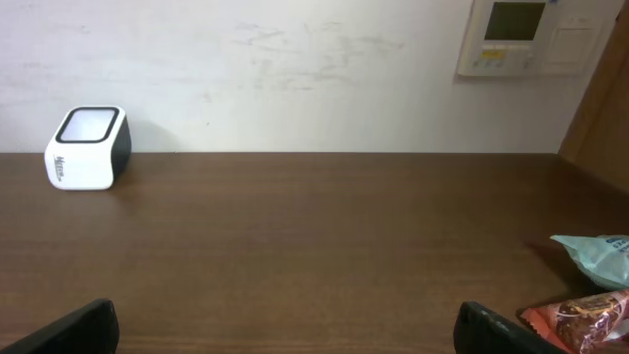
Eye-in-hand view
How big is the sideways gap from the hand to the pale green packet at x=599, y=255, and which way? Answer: Relative to the jaws, the side-to-side position of the pale green packet at x=599, y=255 is 299 millimetres right.
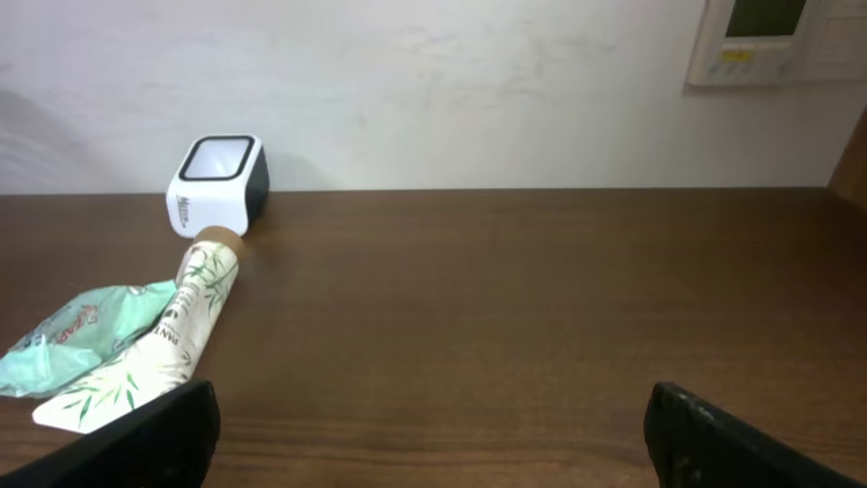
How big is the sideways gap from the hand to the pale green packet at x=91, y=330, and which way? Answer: Relative to the jaws, the side-to-side position of the pale green packet at x=91, y=330 is 245 millimetres left.
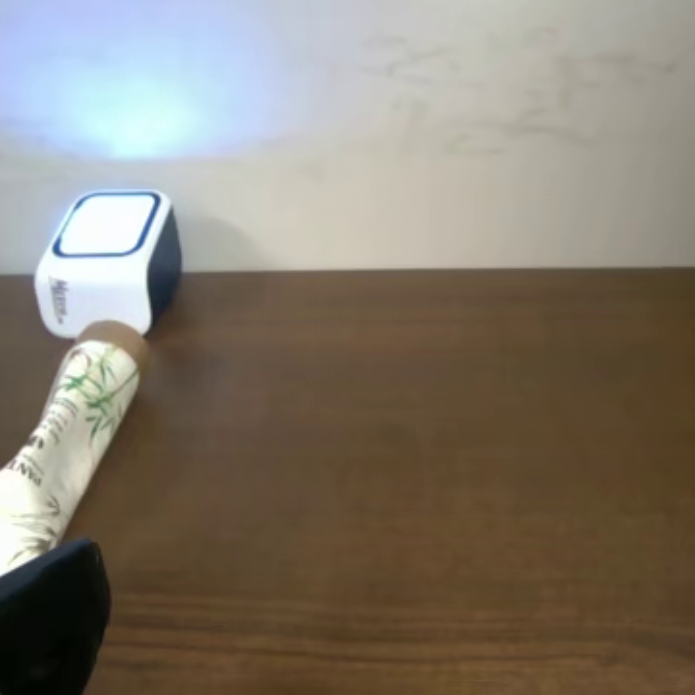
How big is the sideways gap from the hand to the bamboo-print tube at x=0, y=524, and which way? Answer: Relative to the jaws, the side-to-side position of the bamboo-print tube at x=0, y=524 is 189 millimetres left.
